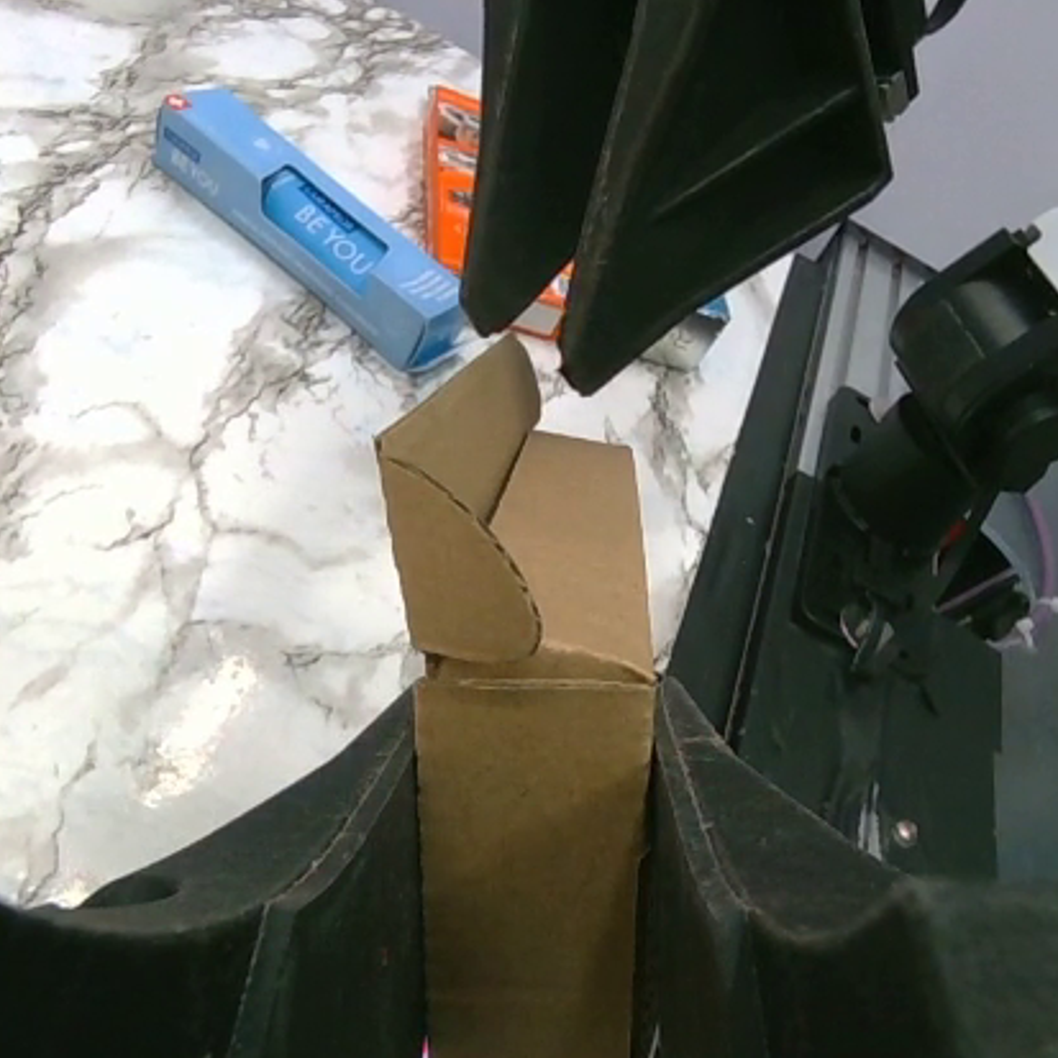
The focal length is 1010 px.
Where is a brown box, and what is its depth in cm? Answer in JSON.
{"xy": [539, 490], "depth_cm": 14.6}
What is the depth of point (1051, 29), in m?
0.62
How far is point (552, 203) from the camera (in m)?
0.23
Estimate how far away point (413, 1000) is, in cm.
10.6
